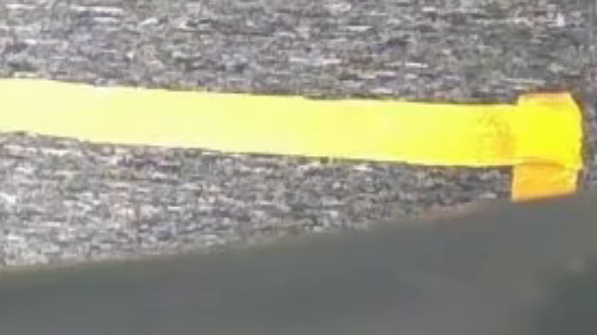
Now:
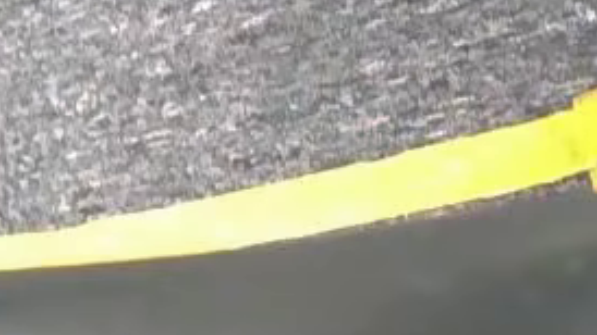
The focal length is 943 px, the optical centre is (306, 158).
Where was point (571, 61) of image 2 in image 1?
[529, 59]
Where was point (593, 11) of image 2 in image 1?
[564, 18]
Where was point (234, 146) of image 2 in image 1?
[181, 46]
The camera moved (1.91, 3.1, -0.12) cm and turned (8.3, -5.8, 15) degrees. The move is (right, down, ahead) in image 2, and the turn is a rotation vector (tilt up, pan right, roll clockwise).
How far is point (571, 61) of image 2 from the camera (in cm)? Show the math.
Same point in image 1: (529, 59)
Lens distortion: small
Corrected for the turn = (529, 59) rotated by (-8.3, 5.8, -15) degrees = (613, 126)
Disparity in y = 126 − 61 = 65 px
Pixels from centre = 126 − 158 = -32 px
Depth = (focal length × move down − pixels from centre × move ahead) ÷ disparity = (943 × 3.1 − (-32) × (-0.12)) ÷ 65 = (2923.3 − 3.84) ÷ 65 = 2919.46 ÷ 65 = 44.9 cm
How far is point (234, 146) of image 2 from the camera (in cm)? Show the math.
Same point in image 1: (181, 46)
Lens distortion: small
Corrected for the turn = (181, 46) rotated by (-8.3, 5.8, -15) degrees = (270, 205)
Disparity in y = 205 − 146 = 59 px
Pixels from centre = 205 − 158 = 47 px
Depth = (focal length × move down − pixels from centre × move ahead) ÷ disparity = (943 × 3.1 − 47 × (-0.12)) ÷ 59 = (2923.3 − (-5.64)) ÷ 59 = 2928.94 ÷ 59 = 49.6 cm
